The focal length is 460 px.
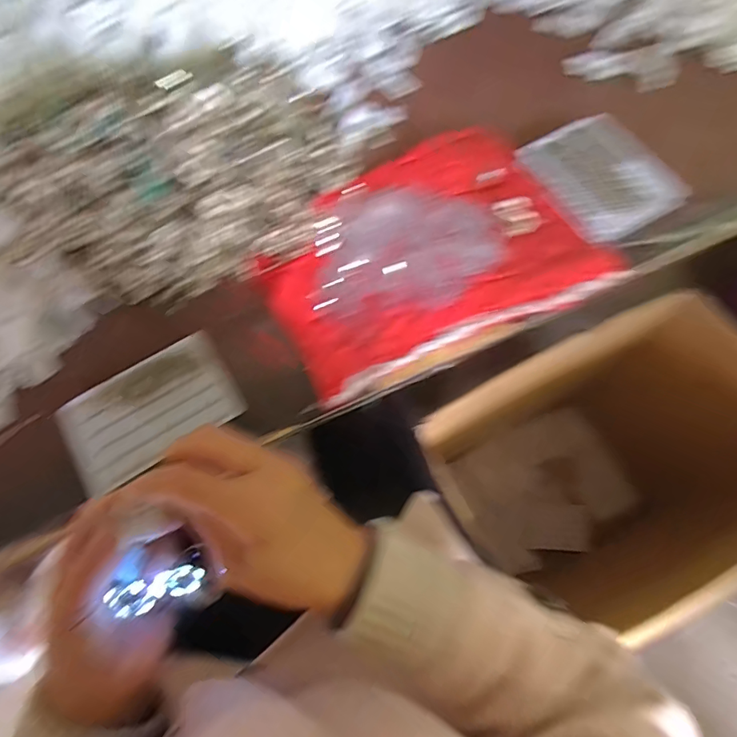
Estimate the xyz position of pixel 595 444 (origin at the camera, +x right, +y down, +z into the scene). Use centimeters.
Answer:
(49.7, 16.6, 100.4)

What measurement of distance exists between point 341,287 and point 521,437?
2.579 ft

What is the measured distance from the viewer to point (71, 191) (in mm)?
358

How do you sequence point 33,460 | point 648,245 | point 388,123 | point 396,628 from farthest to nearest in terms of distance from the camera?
point 388,123 → point 648,245 → point 33,460 → point 396,628

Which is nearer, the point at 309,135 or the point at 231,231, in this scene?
the point at 231,231

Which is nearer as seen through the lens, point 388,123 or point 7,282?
point 7,282

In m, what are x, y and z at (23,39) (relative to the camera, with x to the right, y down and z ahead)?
(-0.344, -0.328, 0.456)

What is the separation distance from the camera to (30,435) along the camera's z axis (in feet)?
1.313

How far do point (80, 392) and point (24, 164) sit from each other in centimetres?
18.6

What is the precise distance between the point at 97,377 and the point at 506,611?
37.7 cm

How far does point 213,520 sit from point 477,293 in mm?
308

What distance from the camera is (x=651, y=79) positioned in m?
0.538

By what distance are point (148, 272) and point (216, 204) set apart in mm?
85

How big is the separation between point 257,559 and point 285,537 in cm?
1.8

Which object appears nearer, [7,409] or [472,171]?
[7,409]

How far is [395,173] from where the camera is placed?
1.613 ft

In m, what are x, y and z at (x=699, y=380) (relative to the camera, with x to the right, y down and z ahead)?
(0.568, 0.021, 0.787)

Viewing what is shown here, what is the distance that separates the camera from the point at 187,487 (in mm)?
236

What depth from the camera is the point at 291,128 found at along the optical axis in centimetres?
45.7

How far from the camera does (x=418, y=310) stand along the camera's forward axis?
428 mm

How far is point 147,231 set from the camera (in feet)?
1.252

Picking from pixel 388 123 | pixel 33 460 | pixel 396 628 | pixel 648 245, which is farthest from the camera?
pixel 388 123

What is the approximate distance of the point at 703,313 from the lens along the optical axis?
28.06 inches
